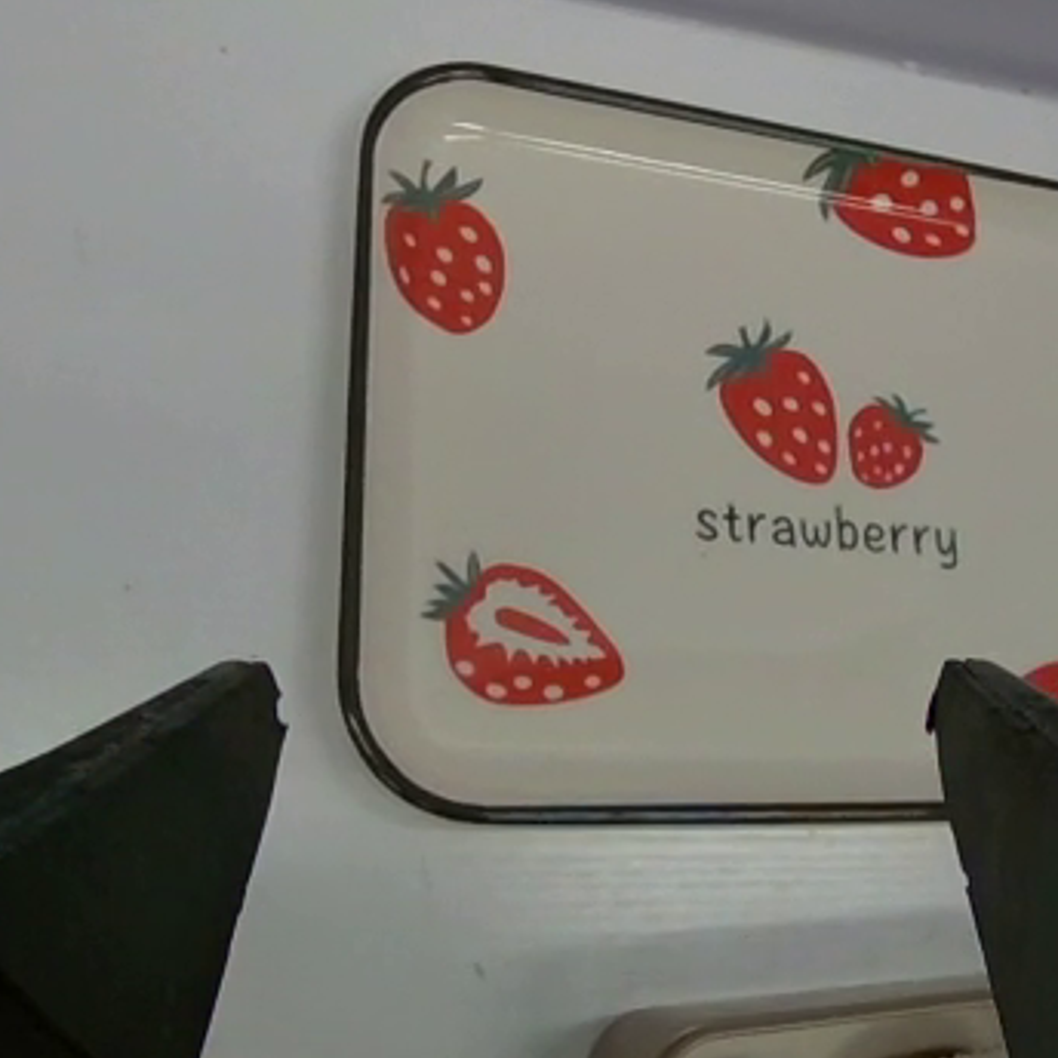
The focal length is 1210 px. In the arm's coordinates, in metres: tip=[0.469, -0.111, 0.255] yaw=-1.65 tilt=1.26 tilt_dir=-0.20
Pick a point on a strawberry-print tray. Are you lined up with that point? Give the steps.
Strawberry-print tray: pixel (748, 422)
Going straight down, the gripper lands at: (368, 862)
Offset right in the image ≈ 0.125 m
Offset up in the image ≈ 0.159 m
Image right, in the arm's axes = (cos(yaw), sin(yaw)) = (cos(-1.65), sin(-1.65)) = (-0.079, -0.997)
Image up, in the arm's axes = (-sin(yaw), cos(yaw)) = (0.997, -0.079)
Move = offset right × image right + offset up × image up = 0.125 × (-0.079, -0.997) + 0.159 × (0.997, -0.079) = (0.149, -0.137) m
New position = tip + move = (0.469, -0.111) + (0.149, -0.137) = (0.618, -0.248) m
Length of the move = √(0.149² + (-0.137)²) = 0.202 m
Lined up (within 0.02 m)? 0.202 ≥ 0.02, so no
